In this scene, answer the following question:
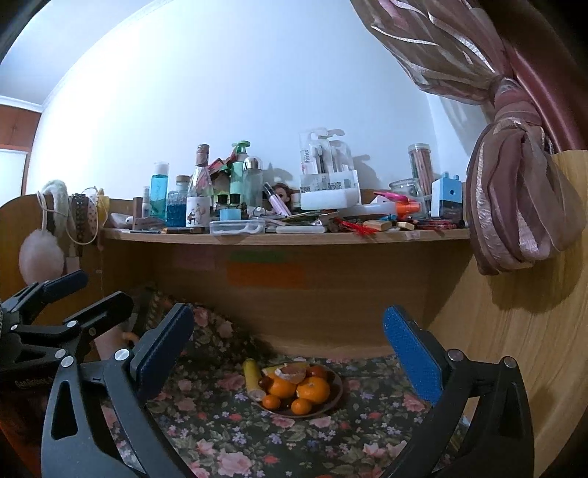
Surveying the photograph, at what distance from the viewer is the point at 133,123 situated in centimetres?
61.6

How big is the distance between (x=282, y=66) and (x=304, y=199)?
0.46 metres

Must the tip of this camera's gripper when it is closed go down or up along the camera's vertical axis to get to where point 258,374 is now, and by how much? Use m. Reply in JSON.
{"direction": "down", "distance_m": 0.235}

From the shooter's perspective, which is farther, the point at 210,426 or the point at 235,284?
the point at 235,284

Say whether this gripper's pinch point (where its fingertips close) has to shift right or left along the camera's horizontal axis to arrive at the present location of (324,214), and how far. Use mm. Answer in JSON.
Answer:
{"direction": "right", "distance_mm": 48}

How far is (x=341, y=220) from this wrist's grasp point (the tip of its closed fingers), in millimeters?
225

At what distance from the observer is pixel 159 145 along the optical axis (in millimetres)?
602

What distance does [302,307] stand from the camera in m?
0.55

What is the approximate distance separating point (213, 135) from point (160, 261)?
0.40m

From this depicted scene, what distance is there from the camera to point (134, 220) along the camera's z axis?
1.307ft

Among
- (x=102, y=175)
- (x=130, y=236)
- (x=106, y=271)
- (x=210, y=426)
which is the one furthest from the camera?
(x=102, y=175)

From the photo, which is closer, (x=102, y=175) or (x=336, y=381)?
(x=336, y=381)

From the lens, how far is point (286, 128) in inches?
20.93

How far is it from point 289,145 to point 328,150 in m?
0.12

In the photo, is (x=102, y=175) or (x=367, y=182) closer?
(x=367, y=182)

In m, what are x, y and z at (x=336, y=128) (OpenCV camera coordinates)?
(0.111, -0.262, 0.465)

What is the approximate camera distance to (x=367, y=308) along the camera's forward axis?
522mm

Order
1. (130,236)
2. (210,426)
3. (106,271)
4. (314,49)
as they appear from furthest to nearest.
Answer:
(314,49)
(106,271)
(130,236)
(210,426)

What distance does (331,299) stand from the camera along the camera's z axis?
1.760 ft

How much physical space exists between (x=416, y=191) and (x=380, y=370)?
41.4 centimetres

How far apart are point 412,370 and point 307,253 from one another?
463 mm

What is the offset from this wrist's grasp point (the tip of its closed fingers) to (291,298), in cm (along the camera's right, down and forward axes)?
(0.8, 10.0, 42.5)

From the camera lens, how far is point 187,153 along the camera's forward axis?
58.6cm

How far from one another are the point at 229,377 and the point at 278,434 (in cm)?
19.9

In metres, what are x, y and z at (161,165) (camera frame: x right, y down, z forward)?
(-0.311, -0.191, 0.470)

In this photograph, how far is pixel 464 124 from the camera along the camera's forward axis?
31.9 cm

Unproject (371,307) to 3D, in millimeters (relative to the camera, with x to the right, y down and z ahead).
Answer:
(205, 156, 520)
